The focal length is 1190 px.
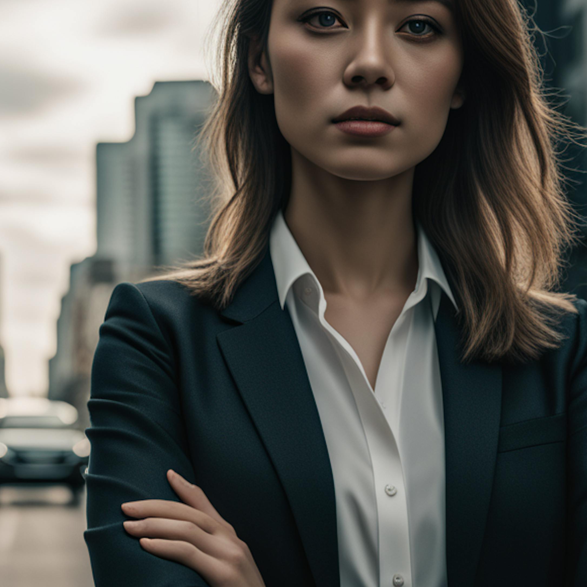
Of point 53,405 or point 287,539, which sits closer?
point 287,539

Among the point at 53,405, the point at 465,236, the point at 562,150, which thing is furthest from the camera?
the point at 53,405

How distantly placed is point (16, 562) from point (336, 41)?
1179 cm

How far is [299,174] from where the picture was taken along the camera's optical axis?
6.78 feet

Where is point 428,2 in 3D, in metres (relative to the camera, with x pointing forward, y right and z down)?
(1.91, 0.21, -0.47)

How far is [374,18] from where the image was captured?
1.86 meters

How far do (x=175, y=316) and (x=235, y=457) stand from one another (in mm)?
290

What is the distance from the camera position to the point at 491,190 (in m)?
2.20

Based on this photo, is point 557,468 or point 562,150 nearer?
point 557,468

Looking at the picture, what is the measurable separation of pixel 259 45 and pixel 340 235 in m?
0.36

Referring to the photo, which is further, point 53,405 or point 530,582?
point 53,405

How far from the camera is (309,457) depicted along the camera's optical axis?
5.94 ft

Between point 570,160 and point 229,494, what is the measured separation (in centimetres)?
274

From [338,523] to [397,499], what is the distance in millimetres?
98

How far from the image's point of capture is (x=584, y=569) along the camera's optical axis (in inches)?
74.9

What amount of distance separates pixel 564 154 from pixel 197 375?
82.2 inches

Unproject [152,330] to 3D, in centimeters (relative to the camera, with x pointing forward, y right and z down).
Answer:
(198, -24, 6)

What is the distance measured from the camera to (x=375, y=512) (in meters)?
1.84

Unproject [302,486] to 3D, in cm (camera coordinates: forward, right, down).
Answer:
(179, 1, 29)

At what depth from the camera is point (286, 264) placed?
2.05m

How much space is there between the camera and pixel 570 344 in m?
2.05

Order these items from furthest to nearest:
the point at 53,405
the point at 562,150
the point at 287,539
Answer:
the point at 53,405, the point at 562,150, the point at 287,539

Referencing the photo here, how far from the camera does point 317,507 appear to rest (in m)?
1.78
